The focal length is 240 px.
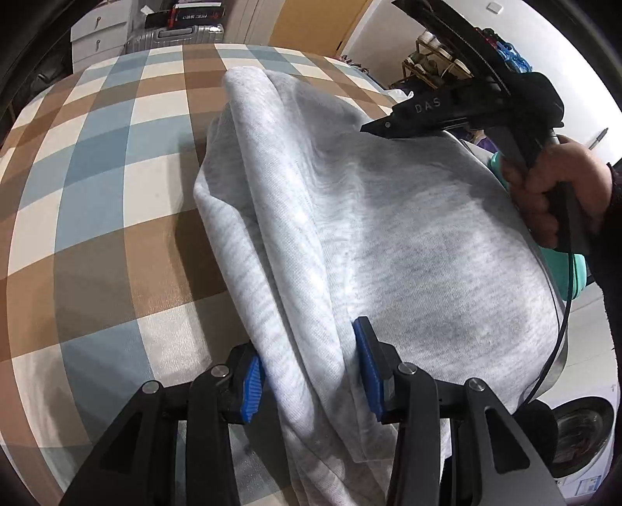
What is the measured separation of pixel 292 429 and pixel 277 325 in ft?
0.164

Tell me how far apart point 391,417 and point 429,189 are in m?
0.136

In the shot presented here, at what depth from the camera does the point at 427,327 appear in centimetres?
11.5

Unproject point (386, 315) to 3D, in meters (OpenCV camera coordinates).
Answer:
(0.041, 0.030, 0.122)

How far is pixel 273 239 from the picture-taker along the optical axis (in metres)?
0.098

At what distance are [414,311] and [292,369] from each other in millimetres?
71

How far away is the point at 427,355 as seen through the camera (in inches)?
4.37

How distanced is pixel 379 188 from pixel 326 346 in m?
0.111

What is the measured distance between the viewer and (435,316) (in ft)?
0.376

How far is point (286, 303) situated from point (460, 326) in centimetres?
9.5

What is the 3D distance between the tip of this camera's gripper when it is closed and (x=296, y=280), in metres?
0.044

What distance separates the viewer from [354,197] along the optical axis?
14.9 centimetres

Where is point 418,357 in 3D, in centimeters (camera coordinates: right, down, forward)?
(5.8, 5.2, 11.1)

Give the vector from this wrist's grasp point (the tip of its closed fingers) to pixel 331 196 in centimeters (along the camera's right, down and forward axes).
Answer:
(1.4, -7.6, 2.1)

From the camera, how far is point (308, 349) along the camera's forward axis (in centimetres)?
9.2

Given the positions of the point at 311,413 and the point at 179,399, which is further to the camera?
the point at 311,413

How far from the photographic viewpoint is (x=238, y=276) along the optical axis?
0.316 ft

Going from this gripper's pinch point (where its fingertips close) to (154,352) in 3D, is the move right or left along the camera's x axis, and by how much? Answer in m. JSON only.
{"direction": "left", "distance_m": 0.086}

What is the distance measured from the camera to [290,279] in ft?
0.313

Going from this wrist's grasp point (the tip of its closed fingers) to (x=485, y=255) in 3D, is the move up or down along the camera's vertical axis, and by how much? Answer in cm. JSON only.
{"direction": "up", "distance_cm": 3.7}

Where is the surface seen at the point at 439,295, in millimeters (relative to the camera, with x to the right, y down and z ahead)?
(71, 19, 116)

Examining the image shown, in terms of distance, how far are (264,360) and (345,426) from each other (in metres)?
0.049

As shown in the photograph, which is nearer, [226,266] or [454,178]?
[226,266]

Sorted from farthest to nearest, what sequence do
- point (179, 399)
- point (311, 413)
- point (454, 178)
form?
point (454, 178) → point (311, 413) → point (179, 399)

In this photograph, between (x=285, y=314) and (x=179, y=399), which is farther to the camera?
(x=285, y=314)

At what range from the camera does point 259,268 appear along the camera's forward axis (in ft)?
0.324

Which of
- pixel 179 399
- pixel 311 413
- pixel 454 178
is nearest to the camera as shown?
pixel 179 399
